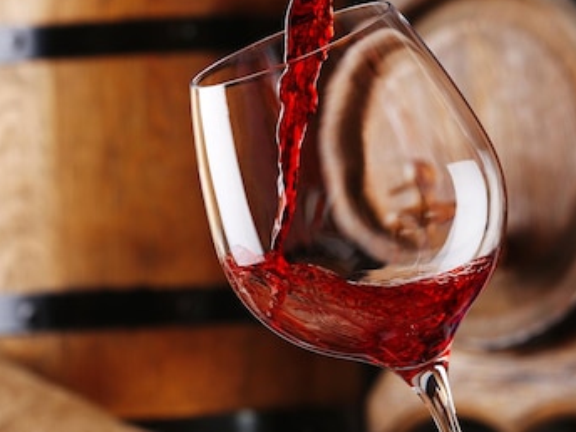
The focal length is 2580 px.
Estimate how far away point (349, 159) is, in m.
0.78
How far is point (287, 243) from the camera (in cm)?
77.5
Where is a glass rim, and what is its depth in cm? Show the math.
Position in the image: (258, 44)
Edges: (190, 86), (396, 7)
Size in pixels = √((396 − 190)² + (86 − 7)²) = 221 px
Actual size ≈ 6.7 cm
Depth = focal length × actual size / size in pixels = 2580 × 6.7 / 221 = 78.2 cm
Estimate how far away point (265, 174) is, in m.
0.78
